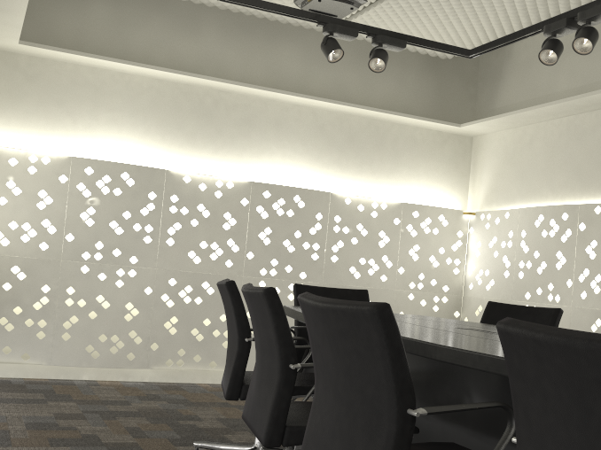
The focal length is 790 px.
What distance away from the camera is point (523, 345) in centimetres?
124

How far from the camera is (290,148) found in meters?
5.66

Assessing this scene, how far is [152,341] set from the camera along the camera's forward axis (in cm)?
509

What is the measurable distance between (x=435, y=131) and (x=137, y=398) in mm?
3079

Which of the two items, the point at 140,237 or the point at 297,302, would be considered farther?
the point at 140,237

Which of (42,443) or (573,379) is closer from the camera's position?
(573,379)

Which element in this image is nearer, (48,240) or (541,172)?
(48,240)

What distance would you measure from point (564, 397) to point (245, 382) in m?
1.93

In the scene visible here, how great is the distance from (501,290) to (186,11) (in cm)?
292

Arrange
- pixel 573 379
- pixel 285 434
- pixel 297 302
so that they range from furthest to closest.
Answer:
pixel 297 302
pixel 285 434
pixel 573 379

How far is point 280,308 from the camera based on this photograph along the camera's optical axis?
219 cm

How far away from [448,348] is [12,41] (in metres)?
3.74

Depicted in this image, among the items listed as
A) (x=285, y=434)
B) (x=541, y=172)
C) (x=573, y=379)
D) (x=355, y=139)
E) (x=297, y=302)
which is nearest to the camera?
(x=573, y=379)

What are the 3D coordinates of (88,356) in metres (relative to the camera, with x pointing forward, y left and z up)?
(4.92, 1.33, -0.83)

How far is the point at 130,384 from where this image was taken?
5.03 m

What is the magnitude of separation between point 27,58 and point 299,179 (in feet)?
6.47

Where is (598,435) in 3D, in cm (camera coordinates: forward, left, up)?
(112, -43, -30)

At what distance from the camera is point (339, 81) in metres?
5.82

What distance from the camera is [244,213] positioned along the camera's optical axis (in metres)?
5.36

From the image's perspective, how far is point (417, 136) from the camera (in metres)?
6.06

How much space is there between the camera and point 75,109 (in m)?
5.09

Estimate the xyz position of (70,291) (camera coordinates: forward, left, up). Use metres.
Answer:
(5.04, 1.47, -0.43)

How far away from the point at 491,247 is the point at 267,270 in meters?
1.68
